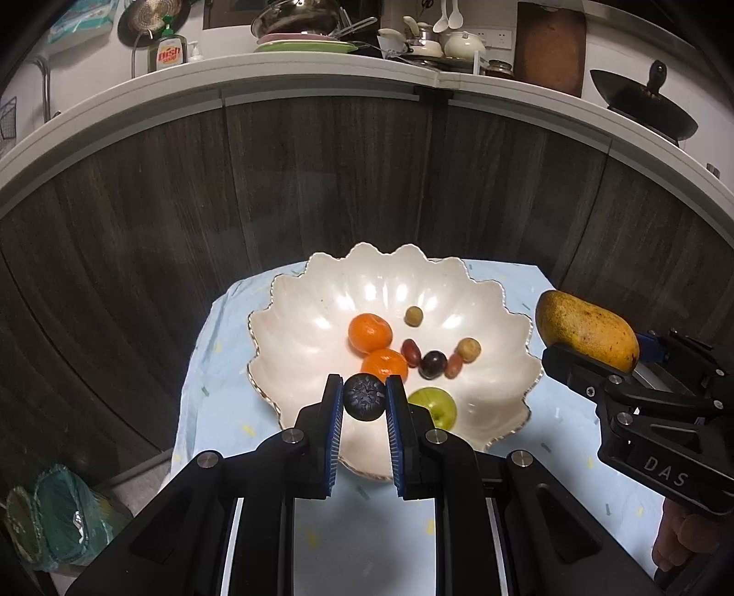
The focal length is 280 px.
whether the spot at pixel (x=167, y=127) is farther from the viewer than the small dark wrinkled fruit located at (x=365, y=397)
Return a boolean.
True
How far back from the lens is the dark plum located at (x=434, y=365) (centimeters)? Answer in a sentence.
In camera coordinates, the dark plum located at (x=434, y=365) has a depth of 27.4cm.
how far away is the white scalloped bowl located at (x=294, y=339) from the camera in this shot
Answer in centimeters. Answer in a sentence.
From the lens, the white scalloped bowl located at (x=294, y=339) is about 29.1cm away.
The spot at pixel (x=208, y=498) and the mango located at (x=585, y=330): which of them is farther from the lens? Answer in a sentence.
Of the spot at pixel (x=208, y=498) and the mango located at (x=585, y=330), the more distant from the viewpoint is the mango located at (x=585, y=330).
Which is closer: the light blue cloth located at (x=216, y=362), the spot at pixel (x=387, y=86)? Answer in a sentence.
Measured from the camera, the closer of the light blue cloth located at (x=216, y=362) and the spot at pixel (x=387, y=86) is the light blue cloth located at (x=216, y=362).
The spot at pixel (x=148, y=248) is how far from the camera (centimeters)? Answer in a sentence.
From where the picture was taken, the spot at pixel (x=148, y=248) is about 31.1cm away.
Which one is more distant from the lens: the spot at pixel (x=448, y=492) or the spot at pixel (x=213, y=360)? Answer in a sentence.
Between the spot at pixel (x=213, y=360) and the spot at pixel (x=448, y=492), the one that lies farther from the camera is the spot at pixel (x=213, y=360).
